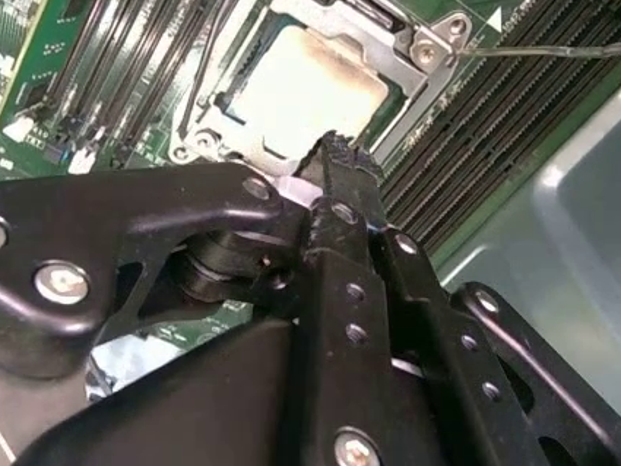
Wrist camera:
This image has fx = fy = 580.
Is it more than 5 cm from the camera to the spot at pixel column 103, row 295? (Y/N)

Y.

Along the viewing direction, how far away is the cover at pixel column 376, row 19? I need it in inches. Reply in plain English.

The distance between the lens and the cover at pixel column 376, row 19 is 7.3 in.

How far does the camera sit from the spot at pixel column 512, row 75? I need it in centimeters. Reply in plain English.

The spot at pixel column 512, row 75 is at a depth of 20.1 cm.

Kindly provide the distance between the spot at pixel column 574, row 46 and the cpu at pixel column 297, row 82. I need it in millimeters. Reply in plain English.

The direct distance between the spot at pixel column 574, row 46 and the cpu at pixel column 297, row 82 works out to 95 mm.

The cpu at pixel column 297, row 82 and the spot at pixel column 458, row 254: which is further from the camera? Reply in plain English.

When the cpu at pixel column 297, row 82 and the spot at pixel column 458, row 254 are compared by camera distance, the farther is the spot at pixel column 458, row 254.

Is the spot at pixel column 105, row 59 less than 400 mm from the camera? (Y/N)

Y.

